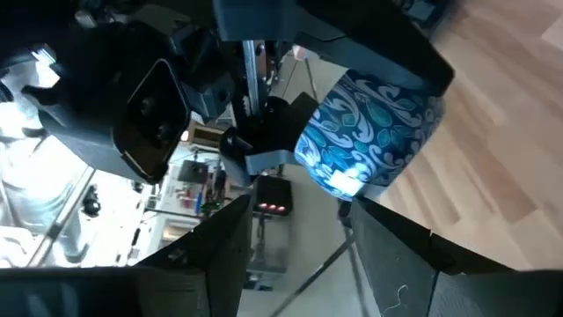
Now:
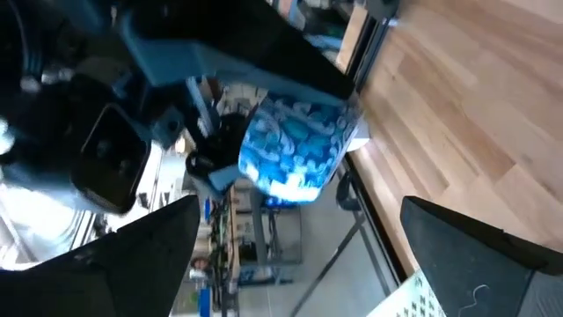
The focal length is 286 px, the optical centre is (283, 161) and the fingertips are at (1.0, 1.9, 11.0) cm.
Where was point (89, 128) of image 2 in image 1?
[138, 80]
